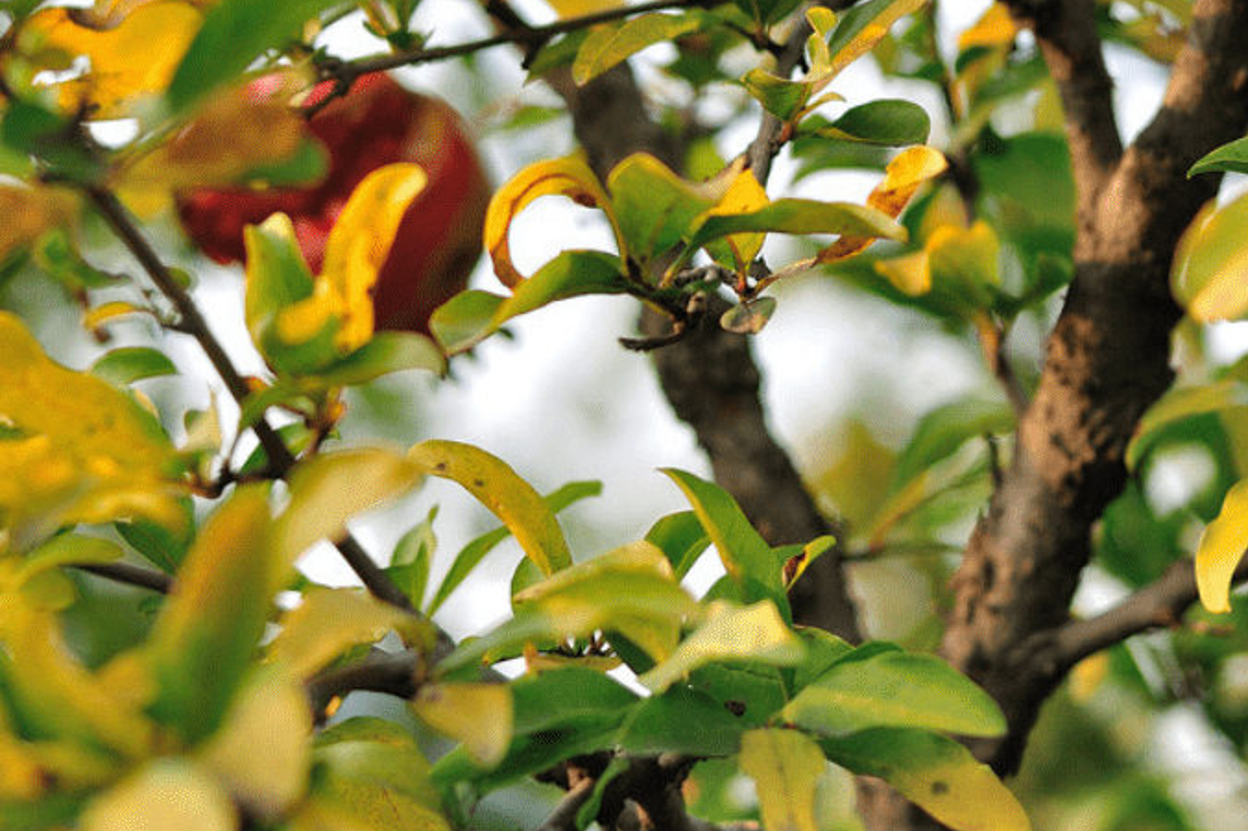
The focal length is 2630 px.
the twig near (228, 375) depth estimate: 50.8 centimeters
